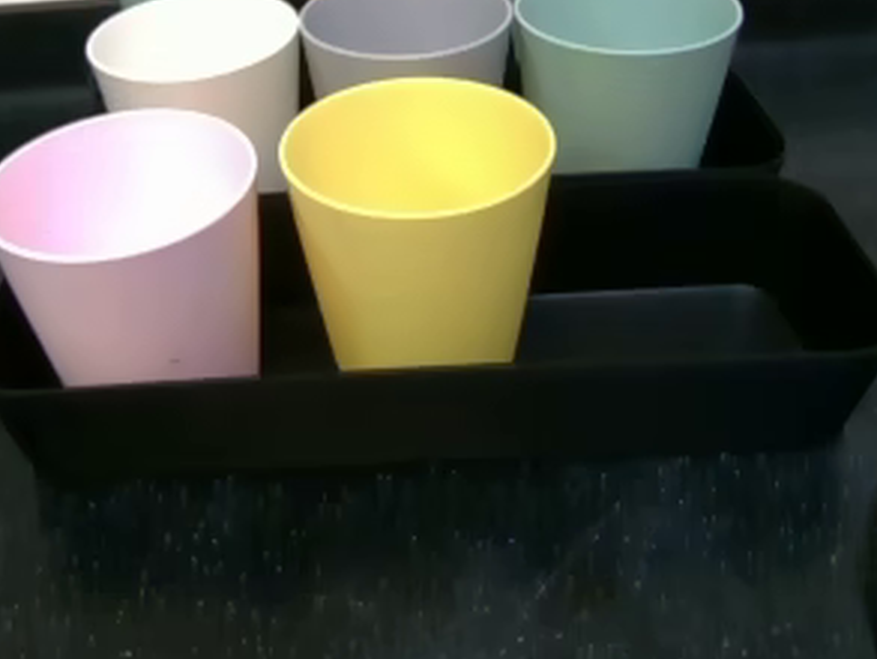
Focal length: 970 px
Scanning the photo from the right edge inward, does the yellow cup near column 414, row 157 show up later than the pink cup near column 115, row 208?
A) no
B) yes
A) no
To slide the green cup near column 627, row 28 away from the centre of the photo, which side of it should you push on, left or right?
A) right
B) left
B) left
Which way, right or left, would the pink cup near column 115, row 208 travel in the picture if someone kicked it straight at the yellow cup near column 414, row 157?
A) right
B) left
A) right
